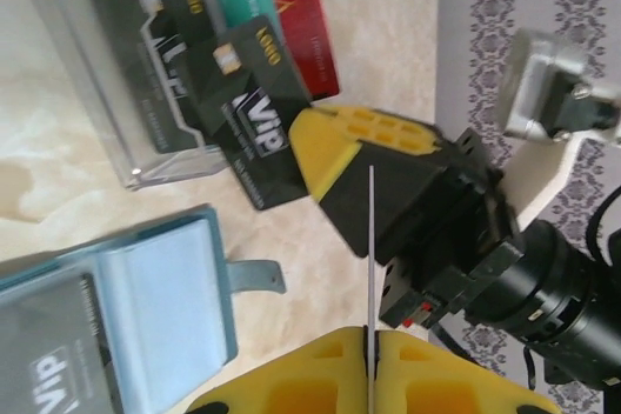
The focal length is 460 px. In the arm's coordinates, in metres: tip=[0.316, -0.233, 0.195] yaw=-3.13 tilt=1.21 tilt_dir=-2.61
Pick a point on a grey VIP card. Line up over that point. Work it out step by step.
Grey VIP card: pixel (47, 395)
Where the gripper would land: left of the picture
Offset right in the picture ≈ 0.039 m
Offset up in the picture ≈ -0.052 m
Picture right, in the arm's axes = (cos(yaw), sin(yaw)) = (cos(-3.13), sin(-3.13)) = (-1.000, -0.012)
Picture up, in the arm's axes = (-sin(yaw), cos(yaw)) = (0.012, -1.000)
Move = offset right × picture right + offset up × picture up = 0.039 × (-1.000, -0.012) + (-0.052) × (0.012, -1.000) = (-0.040, 0.052) m
Target = tip + move = (0.316, -0.233) + (-0.040, 0.052) = (0.276, -0.181) m
Length of the move = √((-0.040)² + 0.052²) = 0.066 m
Lined up before moving (within 0.02 m)? 0.066 ≥ 0.02, so no
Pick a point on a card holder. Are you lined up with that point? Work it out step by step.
Card holder: pixel (154, 312)
Where the gripper would land: left of the picture
Offset right in the picture ≈ 0.096 m
Offset up in the picture ≈ -0.029 m
Picture right, in the arm's axes = (cos(yaw), sin(yaw)) = (cos(-3.13), sin(-3.13)) = (-1.000, -0.012)
Picture up, in the arm's axes = (-sin(yaw), cos(yaw)) = (0.012, -1.000)
Move = offset right × picture right + offset up × picture up = 0.096 × (-1.000, -0.012) + (-0.029) × (0.012, -1.000) = (-0.096, 0.028) m
Target = tip + move = (0.316, -0.233) + (-0.096, 0.028) = (0.220, -0.205) m
Length of the move = √((-0.096)² + 0.028²) = 0.100 m
Lined up (within 0.02 m)? 0.100 ≥ 0.02, so no
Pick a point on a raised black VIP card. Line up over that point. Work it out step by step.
Raised black VIP card: pixel (253, 117)
Where the gripper would land: left of the picture
Offset right in the picture ≈ 0.084 m
Offset up in the picture ≈ 0.070 m
Picture right, in the arm's axes = (cos(yaw), sin(yaw)) = (cos(-3.13), sin(-3.13)) = (-1.000, -0.012)
Picture up, in the arm's axes = (-sin(yaw), cos(yaw)) = (0.012, -1.000)
Move = offset right × picture right + offset up × picture up = 0.084 × (-1.000, -0.012) + 0.070 × (0.012, -1.000) = (-0.083, -0.071) m
Target = tip + move = (0.316, -0.233) + (-0.083, -0.071) = (0.233, -0.304) m
Length of the move = √((-0.083)² + (-0.071)²) = 0.109 m
Lined up before moving (within 0.02 m)? 0.109 ≥ 0.02, so no
